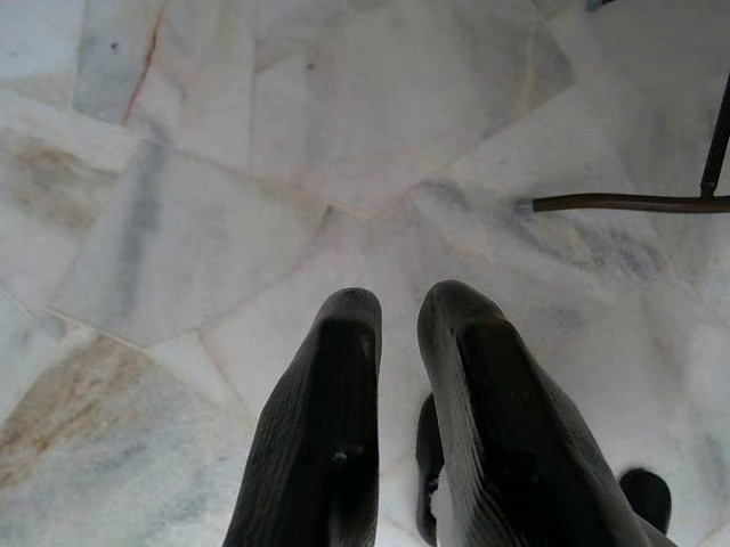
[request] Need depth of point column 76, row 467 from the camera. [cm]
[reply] 65.6 cm
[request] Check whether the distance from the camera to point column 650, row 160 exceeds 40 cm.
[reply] Yep
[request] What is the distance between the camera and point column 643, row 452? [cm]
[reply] 64.3 cm
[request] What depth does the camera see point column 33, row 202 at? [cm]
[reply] 76.6 cm
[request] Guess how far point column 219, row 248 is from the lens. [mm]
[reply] 732 mm
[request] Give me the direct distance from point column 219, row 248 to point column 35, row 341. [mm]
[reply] 308 mm
